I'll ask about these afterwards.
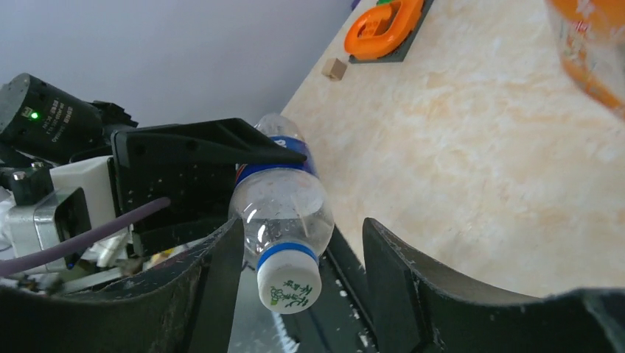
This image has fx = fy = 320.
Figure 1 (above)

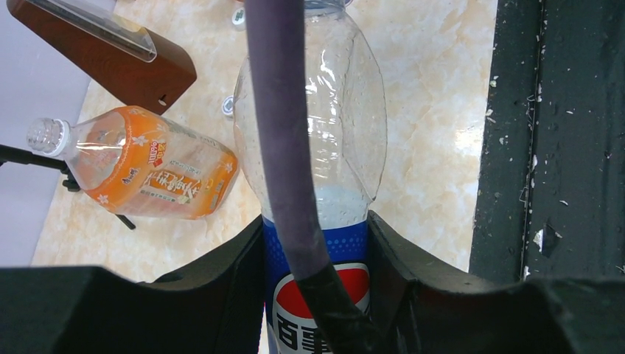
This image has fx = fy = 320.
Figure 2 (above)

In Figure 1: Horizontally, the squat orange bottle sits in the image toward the right.
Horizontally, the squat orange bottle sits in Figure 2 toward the left.
